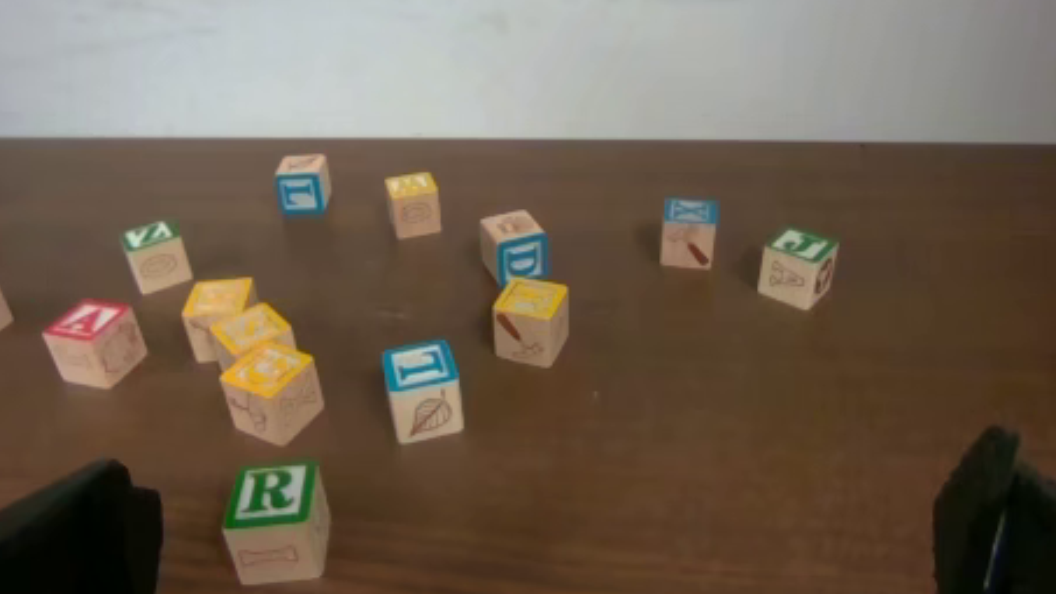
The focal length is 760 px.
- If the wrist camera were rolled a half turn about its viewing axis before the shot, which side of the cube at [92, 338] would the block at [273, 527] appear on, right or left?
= left
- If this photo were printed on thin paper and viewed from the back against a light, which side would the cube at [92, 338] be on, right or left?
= right
